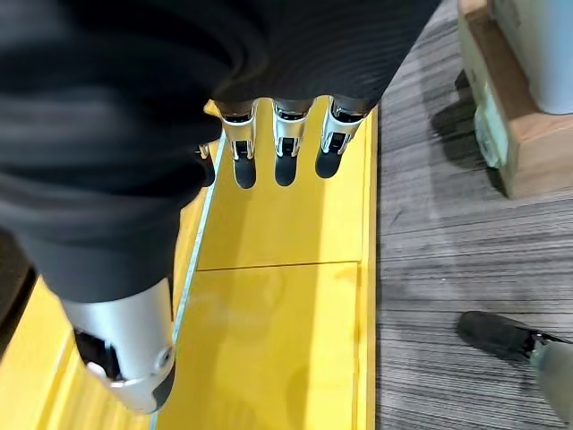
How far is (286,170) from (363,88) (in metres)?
0.097

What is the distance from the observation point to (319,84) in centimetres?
9.1

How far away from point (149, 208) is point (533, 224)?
2.015 feet

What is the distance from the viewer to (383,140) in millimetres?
707

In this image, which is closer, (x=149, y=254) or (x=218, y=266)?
(x=149, y=254)

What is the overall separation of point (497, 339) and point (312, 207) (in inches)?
13.87

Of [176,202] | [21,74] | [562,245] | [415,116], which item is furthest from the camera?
[415,116]

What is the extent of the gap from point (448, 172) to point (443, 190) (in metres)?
0.042

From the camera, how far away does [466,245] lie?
50.9cm

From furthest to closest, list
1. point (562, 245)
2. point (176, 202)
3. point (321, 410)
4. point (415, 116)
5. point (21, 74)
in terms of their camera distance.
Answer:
1. point (415, 116)
2. point (562, 245)
3. point (321, 410)
4. point (176, 202)
5. point (21, 74)

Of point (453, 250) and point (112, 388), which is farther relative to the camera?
point (453, 250)

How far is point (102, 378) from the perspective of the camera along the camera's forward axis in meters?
0.071

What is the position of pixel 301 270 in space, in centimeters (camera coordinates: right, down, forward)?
(4.5, 6.6, 45.0)

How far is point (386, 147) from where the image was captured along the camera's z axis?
2.272 feet

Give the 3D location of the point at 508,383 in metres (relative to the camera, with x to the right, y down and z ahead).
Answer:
(0.348, 0.229, 0.414)

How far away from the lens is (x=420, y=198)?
59.0cm

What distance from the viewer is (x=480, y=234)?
50.4cm

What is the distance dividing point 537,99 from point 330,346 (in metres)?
0.417

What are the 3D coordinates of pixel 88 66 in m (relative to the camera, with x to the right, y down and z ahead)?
(-0.027, -0.024, 0.041)

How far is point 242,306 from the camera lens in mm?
486

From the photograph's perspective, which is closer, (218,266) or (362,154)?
(362,154)

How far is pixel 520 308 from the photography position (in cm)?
43.8

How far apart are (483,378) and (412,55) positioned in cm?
77.6
